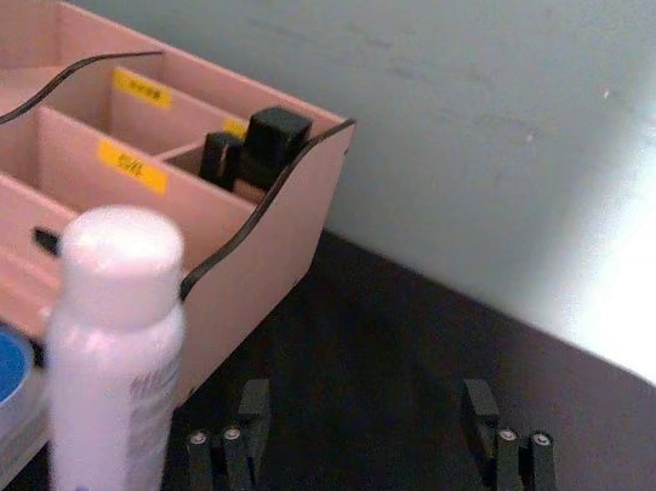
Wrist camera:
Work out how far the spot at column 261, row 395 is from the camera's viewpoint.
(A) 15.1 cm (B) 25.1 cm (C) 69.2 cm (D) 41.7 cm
A
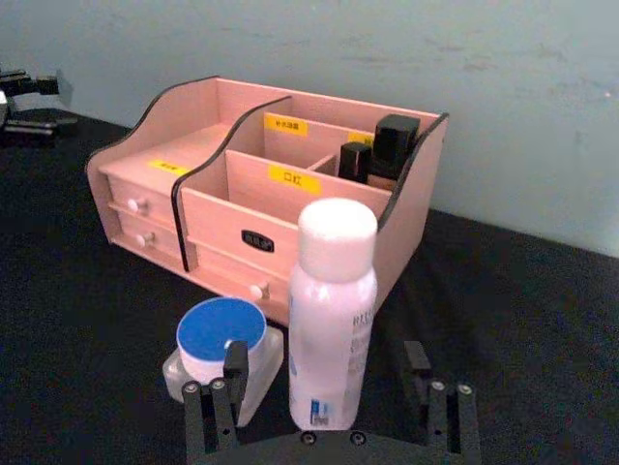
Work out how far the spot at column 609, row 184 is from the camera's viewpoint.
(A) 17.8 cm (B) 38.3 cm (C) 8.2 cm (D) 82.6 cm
B
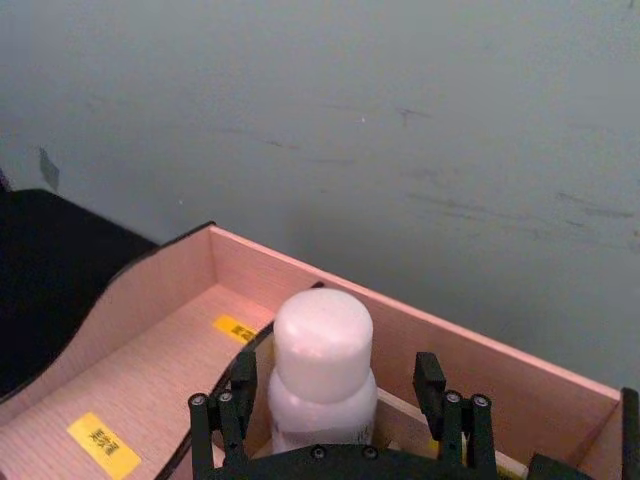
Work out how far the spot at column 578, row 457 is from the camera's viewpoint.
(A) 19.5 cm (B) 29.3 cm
A
